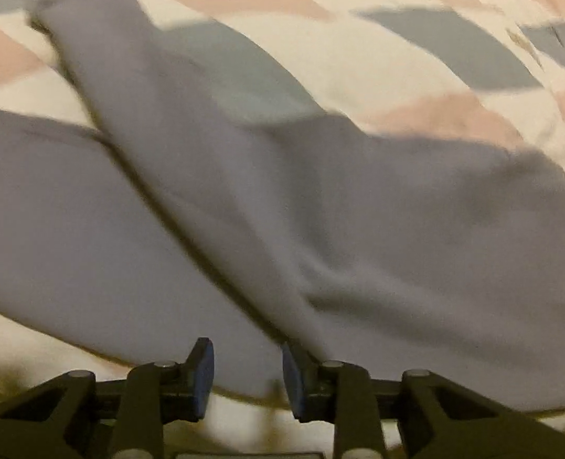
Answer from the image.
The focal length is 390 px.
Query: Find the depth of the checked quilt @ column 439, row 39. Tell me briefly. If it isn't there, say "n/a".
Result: Somewhere near 33.2 cm.
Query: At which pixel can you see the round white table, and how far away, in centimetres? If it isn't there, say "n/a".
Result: n/a
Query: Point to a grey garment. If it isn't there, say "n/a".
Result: column 387, row 233
